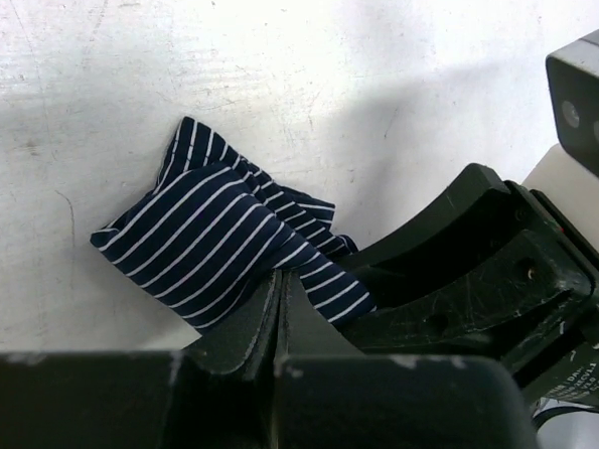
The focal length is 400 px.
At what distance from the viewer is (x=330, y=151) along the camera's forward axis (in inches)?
8.16

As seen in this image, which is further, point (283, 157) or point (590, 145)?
point (283, 157)

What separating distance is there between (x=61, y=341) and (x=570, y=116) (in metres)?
0.198

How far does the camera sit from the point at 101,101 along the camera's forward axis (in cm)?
13.7

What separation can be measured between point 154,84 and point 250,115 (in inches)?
1.68

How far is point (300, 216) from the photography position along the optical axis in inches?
7.44

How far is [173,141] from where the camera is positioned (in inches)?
6.05

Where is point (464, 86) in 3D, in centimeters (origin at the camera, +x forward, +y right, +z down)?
(27.7, 11.6, -9.7)

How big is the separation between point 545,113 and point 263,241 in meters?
0.346

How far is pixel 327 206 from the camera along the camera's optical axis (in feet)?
0.665

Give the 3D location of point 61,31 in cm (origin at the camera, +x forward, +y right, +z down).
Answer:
(12.6, -7.6, -6.2)

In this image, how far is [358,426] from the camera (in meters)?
0.029

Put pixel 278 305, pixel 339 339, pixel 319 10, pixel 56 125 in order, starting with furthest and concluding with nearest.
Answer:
pixel 319 10 > pixel 56 125 > pixel 278 305 > pixel 339 339

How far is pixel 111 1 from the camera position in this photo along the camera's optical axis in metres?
0.134

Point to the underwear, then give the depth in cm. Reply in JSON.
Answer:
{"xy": [199, 242], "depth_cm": 14.5}

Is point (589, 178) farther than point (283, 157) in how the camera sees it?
No

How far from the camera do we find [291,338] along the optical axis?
0.083 meters

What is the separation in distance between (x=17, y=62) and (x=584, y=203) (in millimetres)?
197
